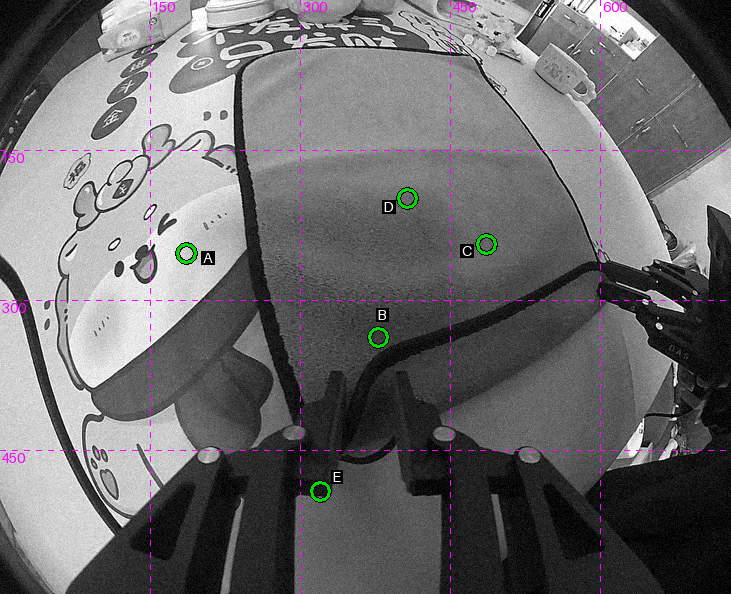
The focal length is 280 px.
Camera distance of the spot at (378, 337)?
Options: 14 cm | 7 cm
14 cm
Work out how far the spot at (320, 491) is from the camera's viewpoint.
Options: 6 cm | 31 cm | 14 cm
6 cm
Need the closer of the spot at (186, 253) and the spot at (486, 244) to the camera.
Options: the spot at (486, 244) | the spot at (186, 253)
the spot at (186, 253)
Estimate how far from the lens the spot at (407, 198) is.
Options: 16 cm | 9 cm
16 cm
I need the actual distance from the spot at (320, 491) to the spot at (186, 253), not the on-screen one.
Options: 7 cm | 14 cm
14 cm
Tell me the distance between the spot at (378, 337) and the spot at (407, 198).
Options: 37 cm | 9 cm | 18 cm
9 cm
